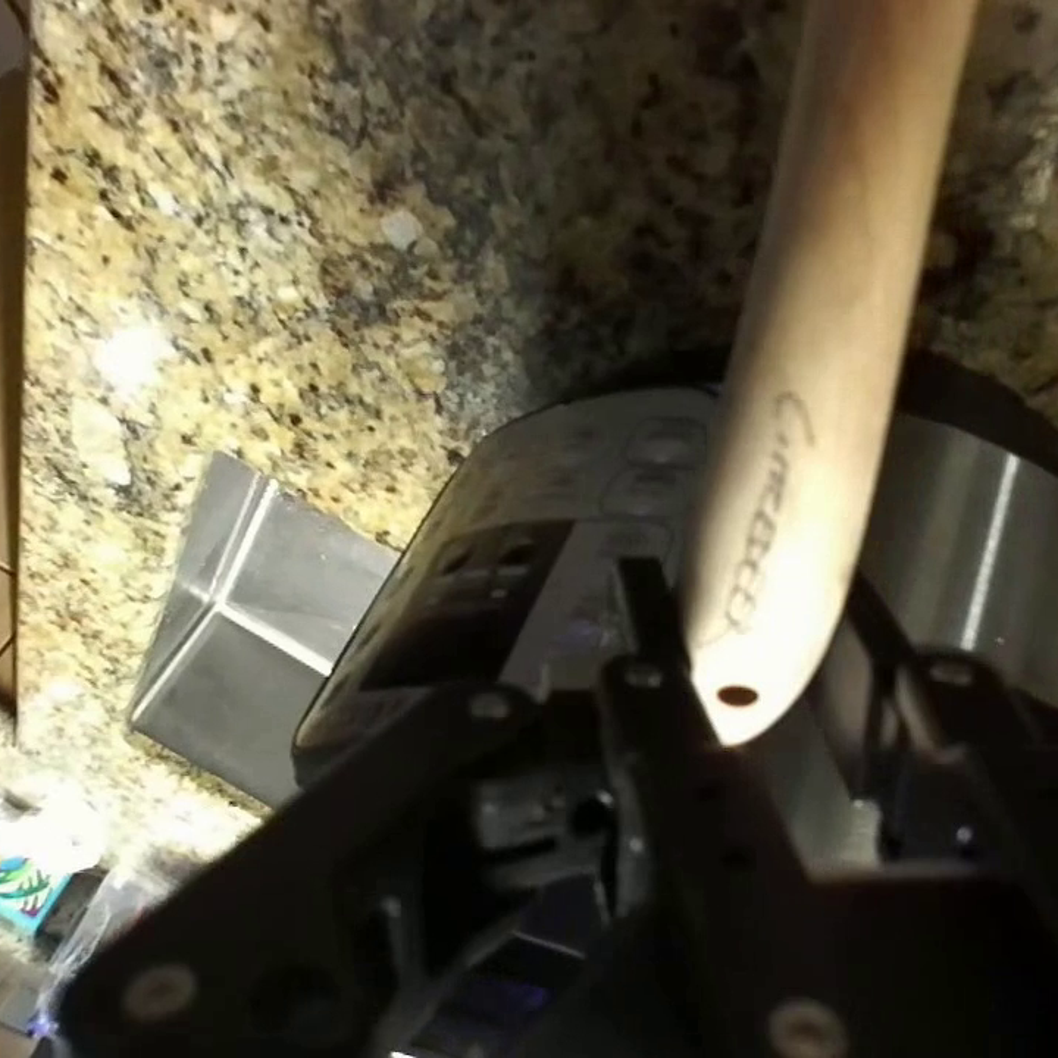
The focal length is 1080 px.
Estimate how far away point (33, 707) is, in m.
0.926
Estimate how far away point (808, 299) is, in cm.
14.4
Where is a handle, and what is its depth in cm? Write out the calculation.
Location: (807, 401)
Opposite edges: (735, 346), (896, 382)
Apparent span = √((896 − 735)² + (382 − 346)²) = 165 px
Physical span ≈ 2.2 cm
Distance = focal length × physical span ÷ apparent span = 1080 × 2.2 ÷ 165 = 14.4 cm
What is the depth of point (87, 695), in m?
0.835
